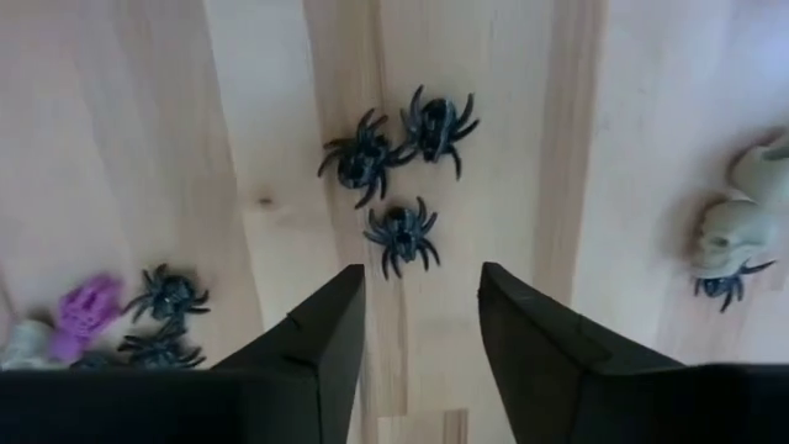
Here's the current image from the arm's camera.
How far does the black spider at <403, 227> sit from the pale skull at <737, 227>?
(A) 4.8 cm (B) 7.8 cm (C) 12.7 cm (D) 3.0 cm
C
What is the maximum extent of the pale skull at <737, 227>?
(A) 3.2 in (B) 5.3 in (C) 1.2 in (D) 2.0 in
C
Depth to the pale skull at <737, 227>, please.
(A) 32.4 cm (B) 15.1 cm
B
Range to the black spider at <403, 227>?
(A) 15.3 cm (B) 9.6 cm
A
